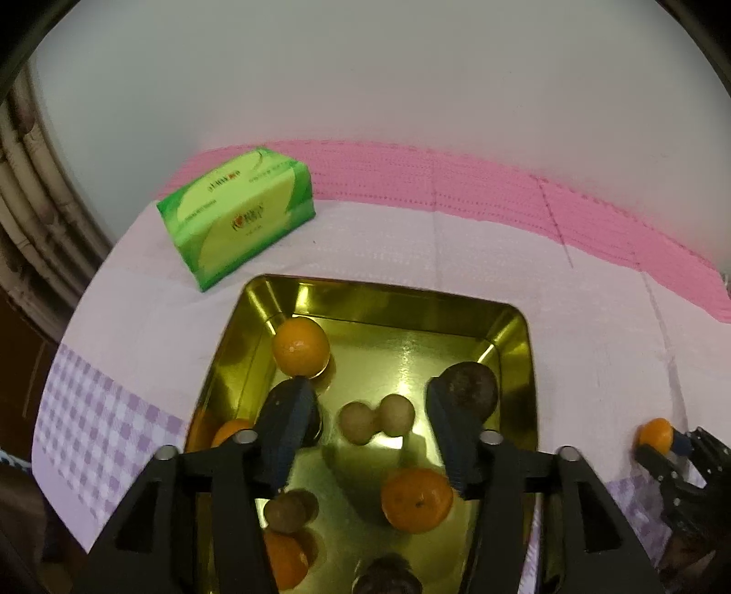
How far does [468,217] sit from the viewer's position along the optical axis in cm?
26.8

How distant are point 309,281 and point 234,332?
0.180 ft

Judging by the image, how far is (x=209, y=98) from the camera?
0.301 m

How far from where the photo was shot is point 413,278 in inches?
8.88

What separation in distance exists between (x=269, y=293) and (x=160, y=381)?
0.121 m

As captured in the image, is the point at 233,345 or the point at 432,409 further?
the point at 233,345

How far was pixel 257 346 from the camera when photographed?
0.181 meters

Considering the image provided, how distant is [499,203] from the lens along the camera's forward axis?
0.934ft

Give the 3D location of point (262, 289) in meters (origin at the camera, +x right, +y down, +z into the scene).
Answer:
(-0.066, -0.012, 0.171)

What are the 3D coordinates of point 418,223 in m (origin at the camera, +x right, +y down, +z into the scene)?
(0.051, -0.084, 0.262)

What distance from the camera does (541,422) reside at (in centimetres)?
15.9

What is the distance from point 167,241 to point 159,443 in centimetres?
22.3

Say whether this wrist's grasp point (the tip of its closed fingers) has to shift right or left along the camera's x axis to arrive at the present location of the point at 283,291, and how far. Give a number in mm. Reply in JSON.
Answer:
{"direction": "left", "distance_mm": 54}

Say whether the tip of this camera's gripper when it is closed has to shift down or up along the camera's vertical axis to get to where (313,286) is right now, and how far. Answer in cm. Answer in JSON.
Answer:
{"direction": "up", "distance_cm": 4.8}

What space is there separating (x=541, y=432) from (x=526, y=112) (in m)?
0.372

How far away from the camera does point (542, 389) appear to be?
17.2cm

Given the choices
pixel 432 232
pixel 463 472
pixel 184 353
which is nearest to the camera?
pixel 463 472

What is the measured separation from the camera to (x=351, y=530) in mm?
128

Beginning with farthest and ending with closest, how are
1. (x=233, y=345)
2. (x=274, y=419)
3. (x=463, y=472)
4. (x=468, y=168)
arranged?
(x=468, y=168), (x=233, y=345), (x=274, y=419), (x=463, y=472)

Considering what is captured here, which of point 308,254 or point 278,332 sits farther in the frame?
point 308,254

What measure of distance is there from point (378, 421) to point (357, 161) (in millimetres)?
312

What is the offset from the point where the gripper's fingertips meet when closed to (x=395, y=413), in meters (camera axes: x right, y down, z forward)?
(0.016, 0.023, 0.019)

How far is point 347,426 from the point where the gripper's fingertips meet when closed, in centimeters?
3.8

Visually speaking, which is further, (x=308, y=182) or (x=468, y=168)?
(x=468, y=168)

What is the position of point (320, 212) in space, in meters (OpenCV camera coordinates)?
(-0.047, -0.098, 0.272)

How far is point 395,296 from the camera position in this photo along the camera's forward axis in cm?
16.6

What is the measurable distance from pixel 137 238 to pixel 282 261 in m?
0.234
